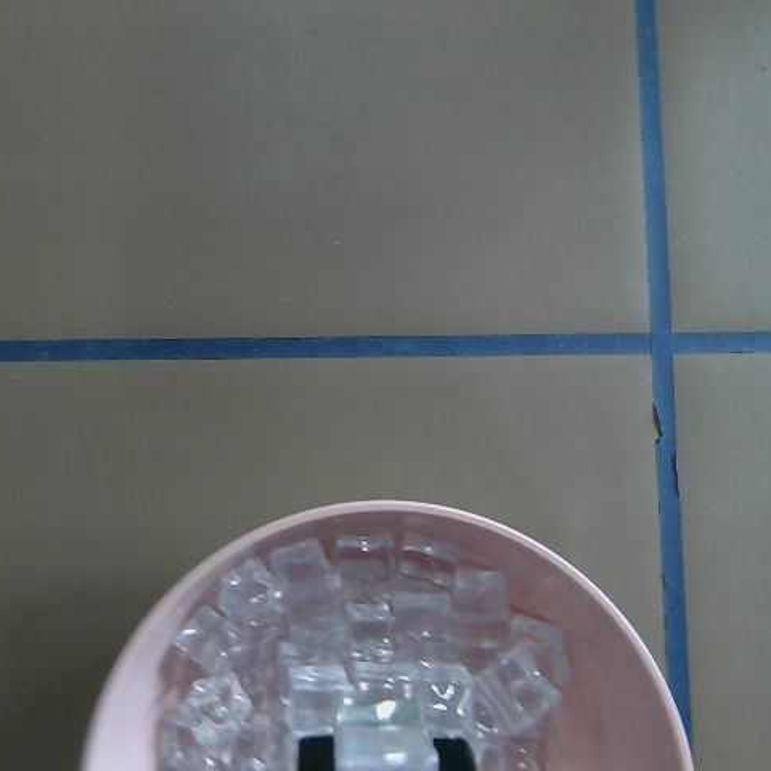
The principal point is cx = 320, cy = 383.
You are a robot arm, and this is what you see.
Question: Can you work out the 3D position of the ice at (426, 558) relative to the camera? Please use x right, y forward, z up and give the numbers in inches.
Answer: [1.7, 11.6, -2.7]

